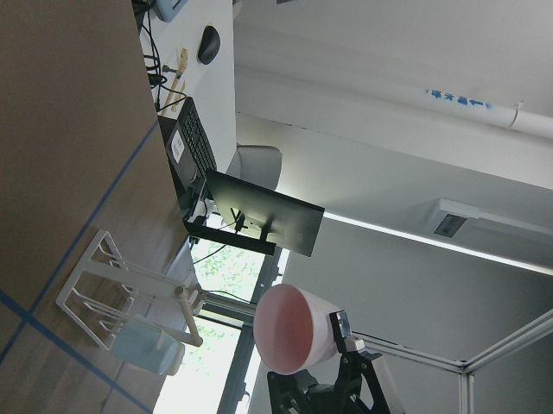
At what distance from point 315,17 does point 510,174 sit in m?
1.497

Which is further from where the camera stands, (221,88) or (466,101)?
(466,101)

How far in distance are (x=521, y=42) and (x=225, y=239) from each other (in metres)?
2.187

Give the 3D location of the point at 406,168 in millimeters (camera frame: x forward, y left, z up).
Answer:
(2381, -768, 242)

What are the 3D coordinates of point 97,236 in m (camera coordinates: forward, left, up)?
(0.645, 0.288, -0.044)

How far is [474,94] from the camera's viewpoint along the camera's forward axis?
8.520 ft

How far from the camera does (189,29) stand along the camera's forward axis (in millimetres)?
1020

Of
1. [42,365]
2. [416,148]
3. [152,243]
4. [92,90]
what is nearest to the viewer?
[92,90]

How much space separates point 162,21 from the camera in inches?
33.03

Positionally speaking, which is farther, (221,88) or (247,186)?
(221,88)

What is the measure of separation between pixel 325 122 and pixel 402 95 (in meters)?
0.483

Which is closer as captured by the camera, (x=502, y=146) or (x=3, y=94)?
(x=3, y=94)

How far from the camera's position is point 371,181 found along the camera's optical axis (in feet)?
8.424

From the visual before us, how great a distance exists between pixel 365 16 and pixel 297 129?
2.706 ft

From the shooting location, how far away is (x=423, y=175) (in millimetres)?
2386

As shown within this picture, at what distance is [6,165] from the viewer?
433mm

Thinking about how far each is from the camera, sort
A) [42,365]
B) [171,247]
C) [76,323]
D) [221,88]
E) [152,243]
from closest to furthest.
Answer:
[42,365] < [76,323] < [152,243] < [171,247] < [221,88]

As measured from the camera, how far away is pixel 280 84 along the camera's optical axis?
2.490 m

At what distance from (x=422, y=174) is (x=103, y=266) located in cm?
211.8

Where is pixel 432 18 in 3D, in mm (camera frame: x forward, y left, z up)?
(2345, -910, 1119)

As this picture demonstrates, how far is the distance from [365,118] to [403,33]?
599 mm

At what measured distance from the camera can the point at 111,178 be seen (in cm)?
65.0

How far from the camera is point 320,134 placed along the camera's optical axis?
7.692 feet
